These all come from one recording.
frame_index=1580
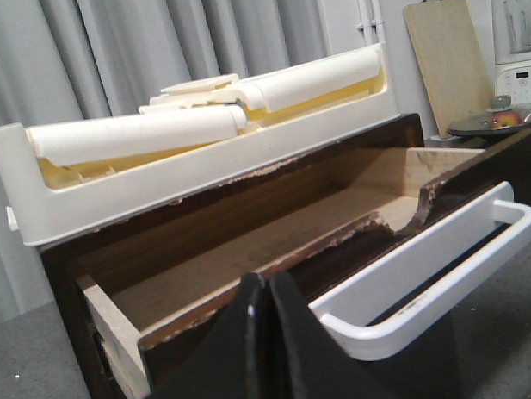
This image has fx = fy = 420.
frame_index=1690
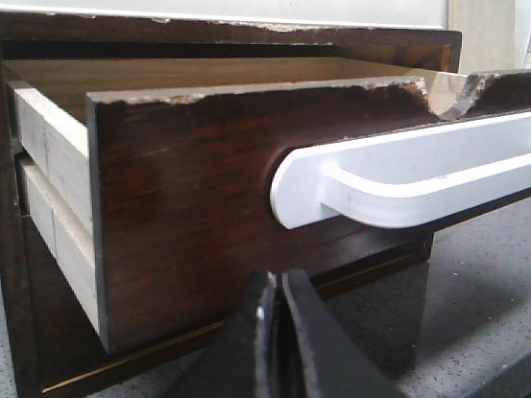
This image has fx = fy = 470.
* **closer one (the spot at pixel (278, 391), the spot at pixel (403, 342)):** spot at pixel (278, 391)
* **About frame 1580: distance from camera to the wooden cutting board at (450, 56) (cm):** 121.6
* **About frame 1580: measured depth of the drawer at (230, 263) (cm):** 37.1
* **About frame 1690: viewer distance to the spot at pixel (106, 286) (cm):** 14.2
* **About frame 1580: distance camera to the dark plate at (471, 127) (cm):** 103.2
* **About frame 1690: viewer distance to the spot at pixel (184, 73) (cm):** 29.5
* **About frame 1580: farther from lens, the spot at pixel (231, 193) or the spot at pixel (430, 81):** spot at pixel (430, 81)
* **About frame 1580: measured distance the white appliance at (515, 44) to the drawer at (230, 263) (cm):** 115.8
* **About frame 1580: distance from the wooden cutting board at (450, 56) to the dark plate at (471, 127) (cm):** 30.1
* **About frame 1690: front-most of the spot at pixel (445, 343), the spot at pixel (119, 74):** spot at pixel (119, 74)
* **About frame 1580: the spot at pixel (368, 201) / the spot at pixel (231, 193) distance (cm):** 18.3
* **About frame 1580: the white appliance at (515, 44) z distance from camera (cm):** 115.0
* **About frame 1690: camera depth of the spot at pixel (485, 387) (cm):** 30.4
